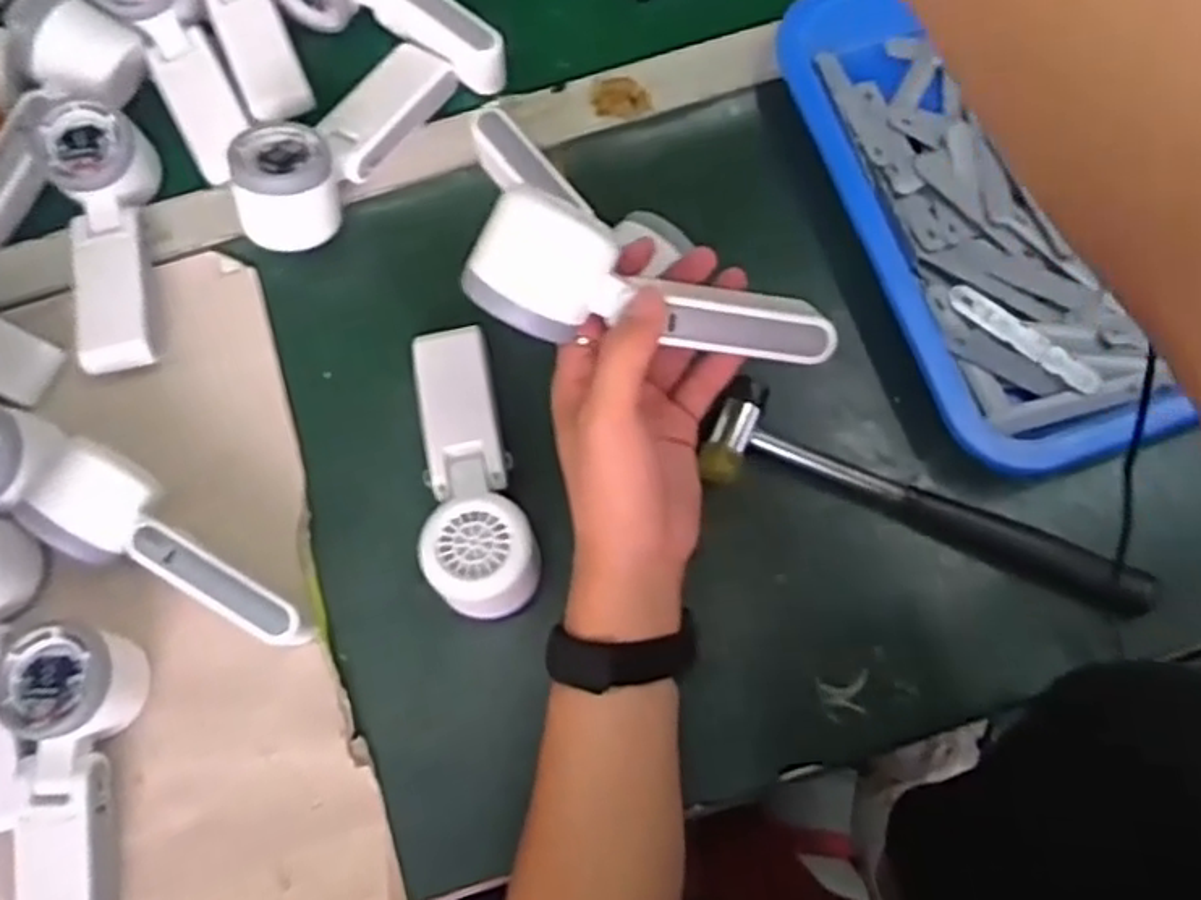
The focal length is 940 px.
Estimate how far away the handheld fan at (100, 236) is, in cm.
55.3
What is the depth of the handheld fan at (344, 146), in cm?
57.4
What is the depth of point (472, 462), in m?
0.489
